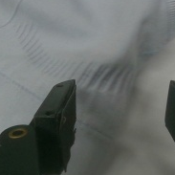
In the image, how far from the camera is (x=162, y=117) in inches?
5.85

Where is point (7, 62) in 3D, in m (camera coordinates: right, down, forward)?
(-0.067, -0.021, 0.179)

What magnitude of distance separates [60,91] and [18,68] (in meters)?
0.10

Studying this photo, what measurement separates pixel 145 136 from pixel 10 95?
10.4 cm

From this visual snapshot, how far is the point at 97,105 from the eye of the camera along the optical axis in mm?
127

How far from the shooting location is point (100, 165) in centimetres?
13.5

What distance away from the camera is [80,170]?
0.416 feet

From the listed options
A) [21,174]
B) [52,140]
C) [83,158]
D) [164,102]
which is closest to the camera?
[21,174]

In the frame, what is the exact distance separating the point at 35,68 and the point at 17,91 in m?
0.02

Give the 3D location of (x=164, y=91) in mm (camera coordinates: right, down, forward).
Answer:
(60, 3, 158)

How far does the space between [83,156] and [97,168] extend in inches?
0.66

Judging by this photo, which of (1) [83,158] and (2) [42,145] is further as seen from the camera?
(1) [83,158]

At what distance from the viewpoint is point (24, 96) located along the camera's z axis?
0.15m

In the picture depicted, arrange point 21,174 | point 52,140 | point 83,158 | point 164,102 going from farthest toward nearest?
point 164,102 > point 83,158 > point 52,140 > point 21,174

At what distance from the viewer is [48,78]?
15.9cm

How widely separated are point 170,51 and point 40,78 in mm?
111

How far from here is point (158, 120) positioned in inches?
5.83

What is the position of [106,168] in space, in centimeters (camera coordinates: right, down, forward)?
(1.3, 5.4, 13.7)

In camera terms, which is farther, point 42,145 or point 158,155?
point 158,155

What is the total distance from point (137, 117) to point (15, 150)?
10.9 centimetres

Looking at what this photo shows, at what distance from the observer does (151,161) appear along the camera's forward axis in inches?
5.34

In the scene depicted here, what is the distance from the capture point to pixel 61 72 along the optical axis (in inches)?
6.09

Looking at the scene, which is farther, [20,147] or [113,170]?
[113,170]
